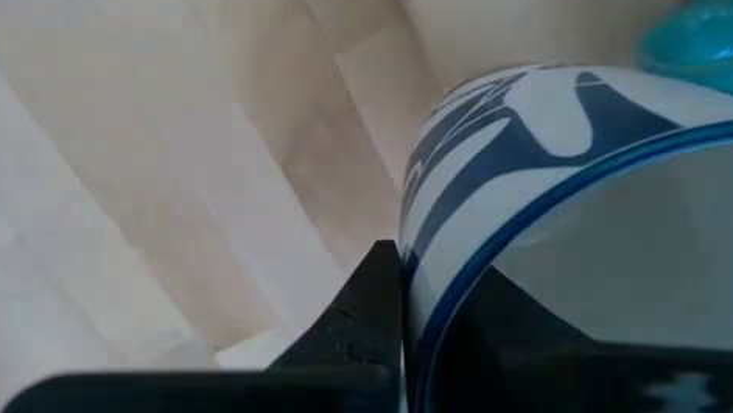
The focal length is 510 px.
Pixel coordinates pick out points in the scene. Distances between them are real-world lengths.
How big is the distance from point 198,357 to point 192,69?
167mm

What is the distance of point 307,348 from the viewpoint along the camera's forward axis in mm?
64

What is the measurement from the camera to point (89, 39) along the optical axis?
0.731 ft

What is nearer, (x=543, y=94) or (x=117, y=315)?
(x=543, y=94)

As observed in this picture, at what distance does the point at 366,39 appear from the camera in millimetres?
232

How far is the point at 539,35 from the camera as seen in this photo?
19.4 centimetres

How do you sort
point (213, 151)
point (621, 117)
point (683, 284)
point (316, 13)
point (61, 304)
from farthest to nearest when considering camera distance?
1. point (61, 304)
2. point (213, 151)
3. point (316, 13)
4. point (683, 284)
5. point (621, 117)

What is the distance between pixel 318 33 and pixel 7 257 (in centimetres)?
20.3

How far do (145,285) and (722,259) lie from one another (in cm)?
26.0

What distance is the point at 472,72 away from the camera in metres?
0.199

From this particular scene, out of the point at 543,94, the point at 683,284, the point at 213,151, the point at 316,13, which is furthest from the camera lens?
the point at 213,151

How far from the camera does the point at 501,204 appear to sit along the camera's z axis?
0.249 ft

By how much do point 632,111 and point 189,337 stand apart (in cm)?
27.2

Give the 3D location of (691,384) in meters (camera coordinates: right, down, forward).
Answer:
(0.023, 0.012, 0.036)

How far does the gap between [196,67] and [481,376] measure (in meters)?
0.210

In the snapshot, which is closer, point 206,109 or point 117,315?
point 206,109

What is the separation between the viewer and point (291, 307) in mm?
289

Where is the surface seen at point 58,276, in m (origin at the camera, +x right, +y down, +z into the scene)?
(-0.167, 0.038, 0.270)

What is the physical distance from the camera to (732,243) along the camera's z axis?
11.7 cm

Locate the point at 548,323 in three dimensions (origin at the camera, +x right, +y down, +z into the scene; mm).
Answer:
(25, 16, 72)

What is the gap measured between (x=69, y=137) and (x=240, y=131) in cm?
8.3

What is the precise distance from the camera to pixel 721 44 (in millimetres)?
159

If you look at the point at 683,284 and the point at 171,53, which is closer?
the point at 683,284
